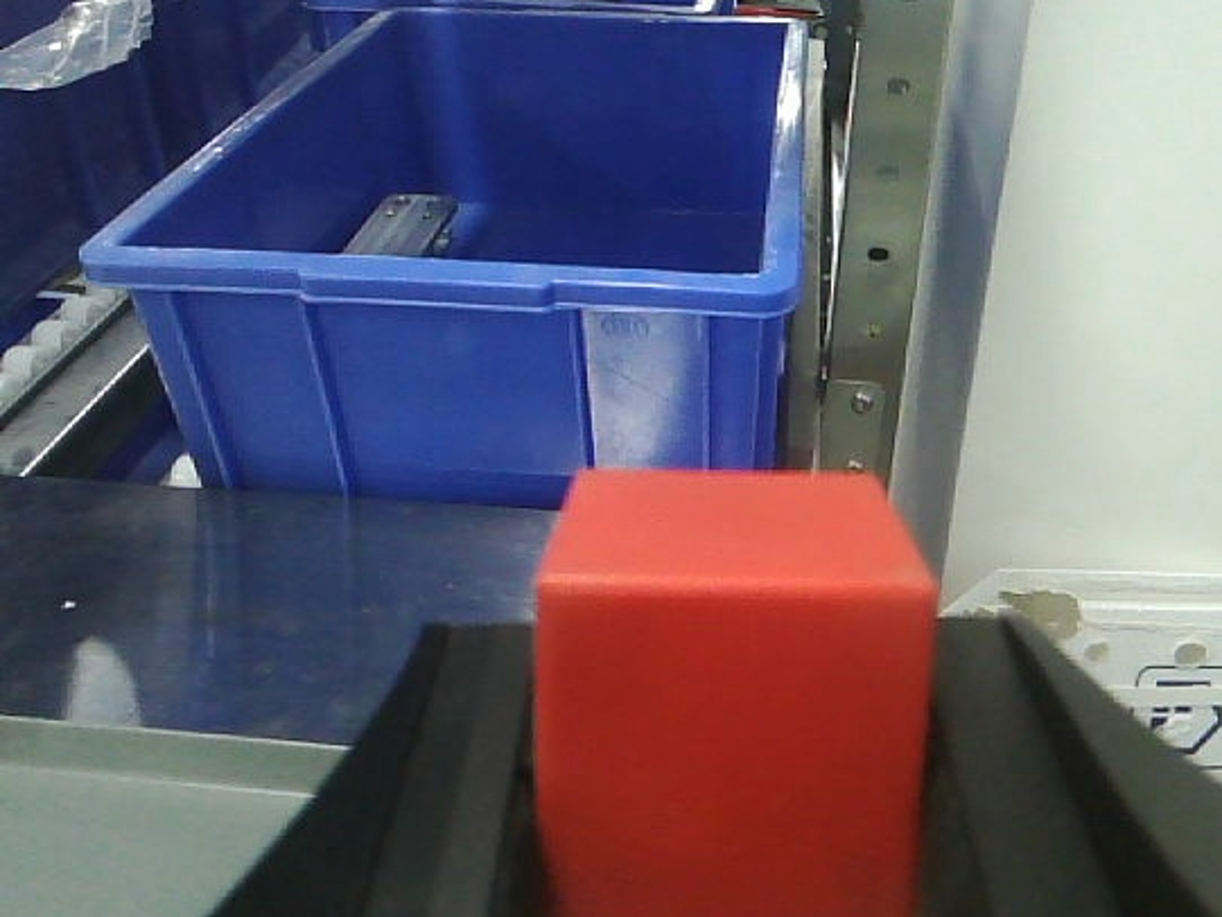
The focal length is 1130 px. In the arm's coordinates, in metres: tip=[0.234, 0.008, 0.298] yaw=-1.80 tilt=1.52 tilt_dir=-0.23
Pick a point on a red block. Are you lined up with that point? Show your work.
Red block: at (735, 622)
Going straight down, the gripper lands at: (717, 675)
Offset right in the image ≈ 0.001 m
Offset up in the image ≈ -0.025 m (as if seen from straight overhead; perspective puts the point's pixel above the landing spot)
Image right, in the arm's axes = (cos(yaw), sin(yaw)) = (cos(-1.80), sin(-1.80)) = (-0.227, -0.974)
Image up, in the arm's axes = (-sin(yaw), cos(yaw)) = (0.974, -0.227)
Move = offset right * image right + offset up * image up = 0.001 * (-0.227, -0.974) + (-0.025) * (0.974, -0.227) = (-0.025, 0.005) m
New position = tip + move = (0.234, 0.008) + (-0.025, 0.005) = (0.209, 0.013) m
Length of the move = sqrt((-0.025)^2 + 0.005^2) = 0.025 m
Lined up (within 0.02 m)? 0.025 >= 0.02, so no
